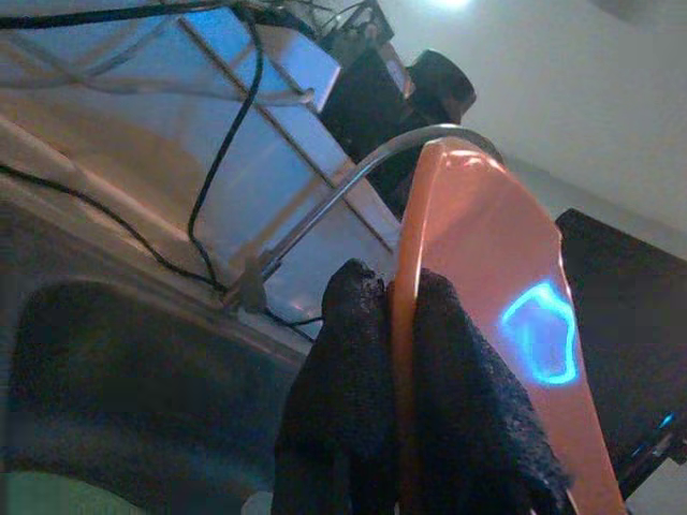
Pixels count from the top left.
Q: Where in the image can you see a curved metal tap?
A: <348, 182>
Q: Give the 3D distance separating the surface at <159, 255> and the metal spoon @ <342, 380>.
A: not in frame
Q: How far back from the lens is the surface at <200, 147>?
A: 0.451 meters
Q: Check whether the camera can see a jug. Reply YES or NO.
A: NO
